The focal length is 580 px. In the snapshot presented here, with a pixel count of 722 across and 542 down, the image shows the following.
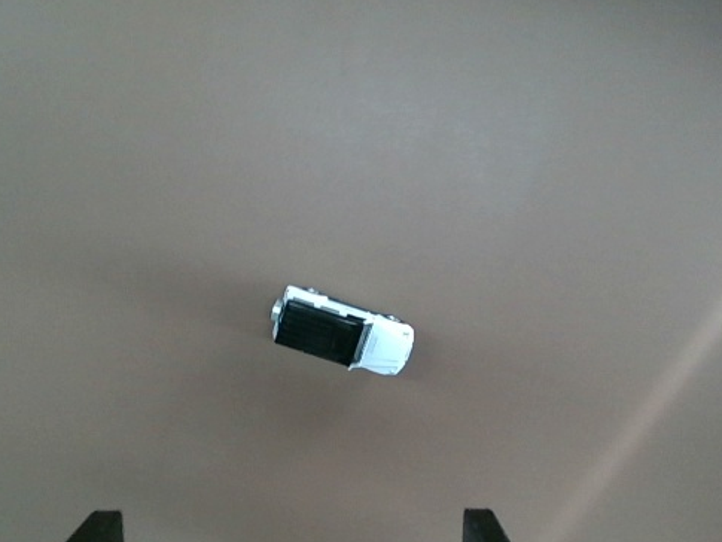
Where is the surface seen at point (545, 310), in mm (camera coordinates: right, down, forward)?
(174, 38, 552)

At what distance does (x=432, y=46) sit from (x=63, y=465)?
54.2 cm

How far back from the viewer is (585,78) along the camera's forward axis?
0.527 meters

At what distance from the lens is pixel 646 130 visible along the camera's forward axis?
533 mm

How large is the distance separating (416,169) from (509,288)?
14.2 centimetres

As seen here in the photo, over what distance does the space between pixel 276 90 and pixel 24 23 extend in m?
0.235

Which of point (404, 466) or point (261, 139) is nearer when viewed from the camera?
point (261, 139)

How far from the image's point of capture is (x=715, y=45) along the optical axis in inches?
20.69

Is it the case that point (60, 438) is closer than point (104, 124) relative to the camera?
No

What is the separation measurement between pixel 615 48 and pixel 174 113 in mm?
395

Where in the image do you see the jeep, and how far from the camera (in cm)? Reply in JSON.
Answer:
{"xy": [341, 331], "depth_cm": 50.6}

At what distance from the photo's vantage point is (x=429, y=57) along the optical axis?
1.716 feet

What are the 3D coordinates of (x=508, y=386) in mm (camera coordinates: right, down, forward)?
(142, 112, 561)

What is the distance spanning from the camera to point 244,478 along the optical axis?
1.865 feet

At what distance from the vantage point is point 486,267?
547 millimetres

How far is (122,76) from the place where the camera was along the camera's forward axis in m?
0.520

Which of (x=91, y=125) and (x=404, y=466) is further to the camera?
(x=404, y=466)

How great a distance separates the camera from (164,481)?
22.34 inches
